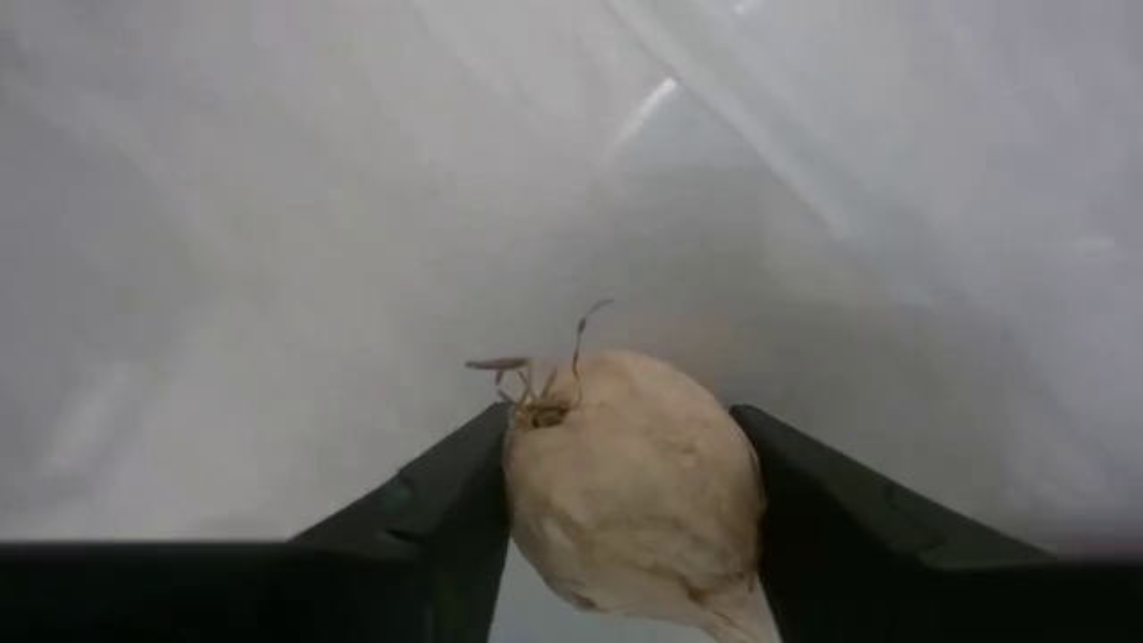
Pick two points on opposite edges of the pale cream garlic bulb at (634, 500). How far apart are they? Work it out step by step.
Actual size: about 3.8 cm
Edge pixels: (511, 510), (762, 490)
Size in pixels = sqrt((762 - 511)^2 + (510 - 490)^2) = 252 px
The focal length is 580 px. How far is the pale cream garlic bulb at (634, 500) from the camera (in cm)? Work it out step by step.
Depth = focal length * actual size / size in pixels = 580 * 3.8 / 252 = 8.7 cm
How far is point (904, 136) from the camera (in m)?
0.10
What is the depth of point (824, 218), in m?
0.11
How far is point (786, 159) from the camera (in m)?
0.10
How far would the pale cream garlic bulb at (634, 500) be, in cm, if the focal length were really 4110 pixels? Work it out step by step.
Depth = focal length * actual size / size in pixels = 4110 * 3.8 / 252 = 62.0 cm
